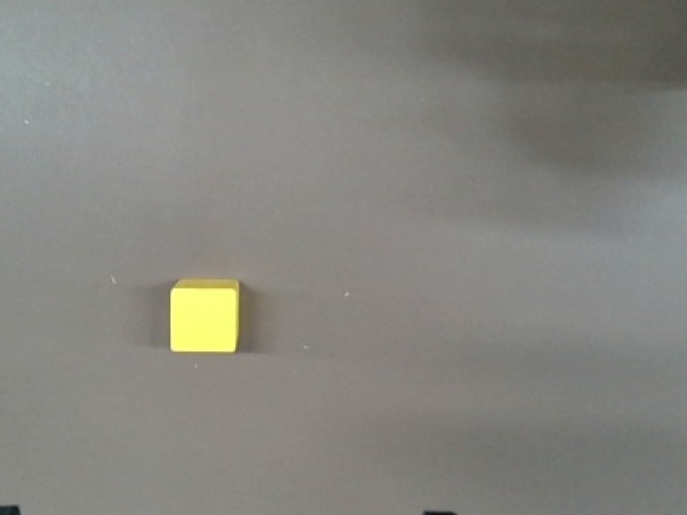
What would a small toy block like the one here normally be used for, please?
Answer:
Stacking and building
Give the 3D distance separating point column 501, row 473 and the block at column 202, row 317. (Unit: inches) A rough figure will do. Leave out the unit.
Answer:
11
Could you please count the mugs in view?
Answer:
There are no mugs in view.
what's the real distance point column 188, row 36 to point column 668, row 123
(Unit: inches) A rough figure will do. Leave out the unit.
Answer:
15
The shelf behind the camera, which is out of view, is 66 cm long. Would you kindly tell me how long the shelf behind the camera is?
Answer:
66 cm
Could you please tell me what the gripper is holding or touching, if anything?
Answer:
The gripper isn't holding or touching anything.
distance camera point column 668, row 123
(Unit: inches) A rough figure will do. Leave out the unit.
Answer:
22
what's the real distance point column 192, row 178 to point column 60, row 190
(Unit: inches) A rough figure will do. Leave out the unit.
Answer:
4
